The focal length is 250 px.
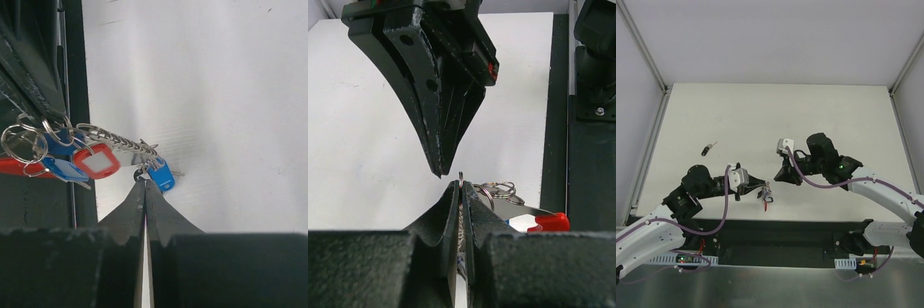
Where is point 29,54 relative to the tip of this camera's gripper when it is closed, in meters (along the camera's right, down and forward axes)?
(-0.047, -0.061, -0.046)

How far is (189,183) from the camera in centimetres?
30.6

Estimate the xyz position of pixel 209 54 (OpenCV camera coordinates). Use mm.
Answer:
(76, -137, 347)

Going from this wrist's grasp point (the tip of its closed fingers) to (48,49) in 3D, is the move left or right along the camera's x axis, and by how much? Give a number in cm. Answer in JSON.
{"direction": "left", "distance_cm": 4.6}

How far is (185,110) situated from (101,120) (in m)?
0.115

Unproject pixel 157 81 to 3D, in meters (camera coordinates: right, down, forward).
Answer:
(0.005, -0.101, 0.349)

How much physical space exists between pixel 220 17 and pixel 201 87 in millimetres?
114

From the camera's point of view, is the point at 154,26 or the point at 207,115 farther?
the point at 154,26

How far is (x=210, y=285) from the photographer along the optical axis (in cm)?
2.9

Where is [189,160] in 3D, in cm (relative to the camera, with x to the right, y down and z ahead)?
(4.4, 0.8, 31.3)

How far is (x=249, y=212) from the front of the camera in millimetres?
288

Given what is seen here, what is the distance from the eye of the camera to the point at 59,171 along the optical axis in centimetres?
13.8

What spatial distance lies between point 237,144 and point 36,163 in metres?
0.242

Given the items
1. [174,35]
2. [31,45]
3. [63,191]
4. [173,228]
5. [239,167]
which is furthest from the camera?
[174,35]

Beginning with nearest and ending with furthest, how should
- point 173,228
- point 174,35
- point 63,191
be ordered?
1. point 173,228
2. point 63,191
3. point 174,35

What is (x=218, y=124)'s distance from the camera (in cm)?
32.0

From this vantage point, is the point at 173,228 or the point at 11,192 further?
the point at 11,192

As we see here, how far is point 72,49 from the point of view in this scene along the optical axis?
38.5 centimetres

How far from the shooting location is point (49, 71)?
0.371 feet

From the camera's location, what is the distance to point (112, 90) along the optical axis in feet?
1.167

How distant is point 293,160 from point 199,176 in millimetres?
110

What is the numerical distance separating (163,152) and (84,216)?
0.130 m

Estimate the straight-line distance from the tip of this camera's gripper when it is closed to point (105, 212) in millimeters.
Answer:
180

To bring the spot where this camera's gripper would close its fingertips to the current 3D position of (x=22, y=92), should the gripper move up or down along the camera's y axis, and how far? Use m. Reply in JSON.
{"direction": "up", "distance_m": 0.046}

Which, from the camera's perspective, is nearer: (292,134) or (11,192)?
(292,134)

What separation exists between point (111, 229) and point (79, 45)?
376 mm

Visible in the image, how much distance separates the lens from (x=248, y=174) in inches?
11.76
